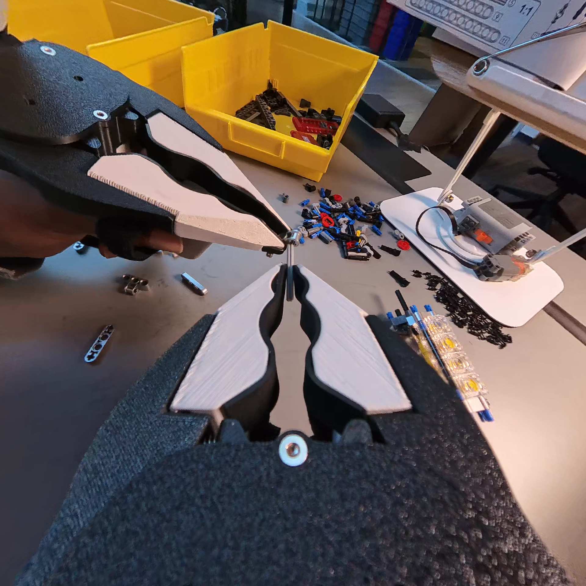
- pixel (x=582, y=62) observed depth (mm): 182
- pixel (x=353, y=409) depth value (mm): 64
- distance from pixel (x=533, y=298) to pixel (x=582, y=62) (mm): 225
